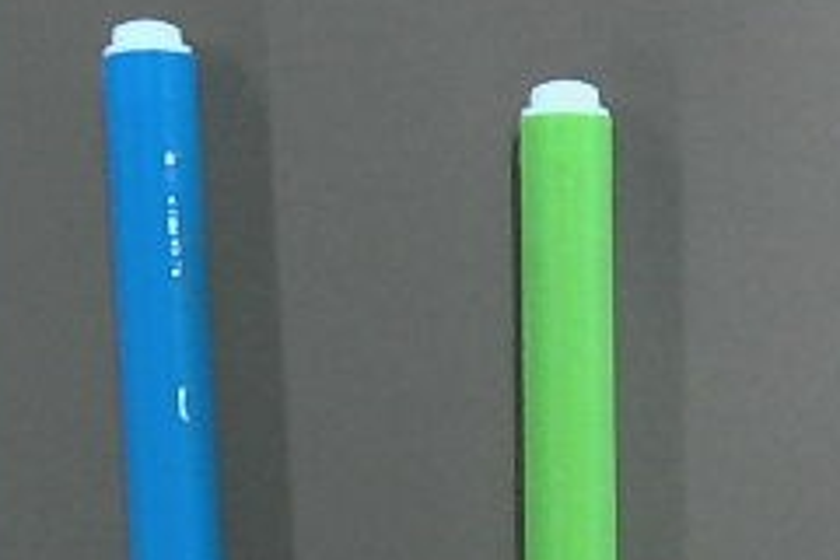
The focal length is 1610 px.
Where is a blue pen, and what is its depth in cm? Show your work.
Pixel: (162, 246)
Edges: (125, 423), (216, 418)
Size in the image = √((216 − 125)² + (423 − 418)²) = 91 px
Physical size ≈ 1.5 cm
Depth = focal length × physical size / size in the image = 1610 × 1.5 / 91 = 26.5 cm
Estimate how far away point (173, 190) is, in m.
0.27
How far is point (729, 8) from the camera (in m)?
0.28
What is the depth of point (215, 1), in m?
0.29
